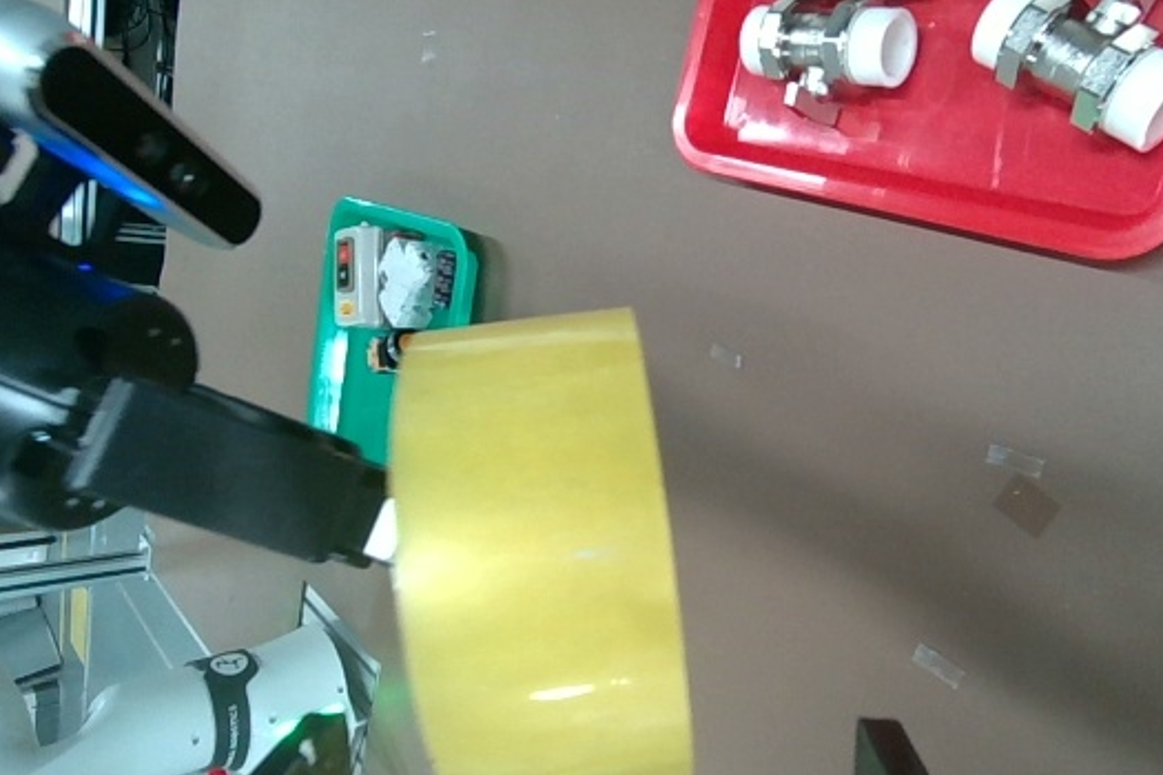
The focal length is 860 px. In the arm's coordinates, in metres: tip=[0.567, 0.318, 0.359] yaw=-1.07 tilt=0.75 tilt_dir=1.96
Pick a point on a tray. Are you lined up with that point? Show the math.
Tray: pixel (960, 153)
Where the gripper would land if lowered straight down: (669, 711)
Gap right in the picture ≈ -0.087 m, after correcting for the viewing angle (in raw pixels, the point is right of the landing spot)
Gap up in the picture ≈ 0.196 m
Picture right, in the arm's axes = (cos(yaw), sin(yaw)) = (cos(-1.07), sin(-1.07)) = (0.480, -0.877)
Picture up, in the arm's axes = (-sin(yaw), cos(yaw)) = (0.877, 0.480)
Move = gap right * picture right + gap up * picture up = -0.087 * (0.480, -0.877) + 0.196 * (0.877, 0.480) = (0.130, 0.170) m
New position = tip + move = (0.567, 0.318) + (0.130, 0.170) = (0.697, 0.488) m
Distance to move = sqrt(0.130^2 + 0.170^2) = 0.214 m
Lined up (within 0.02 m)? 0.214 >= 0.02, so no
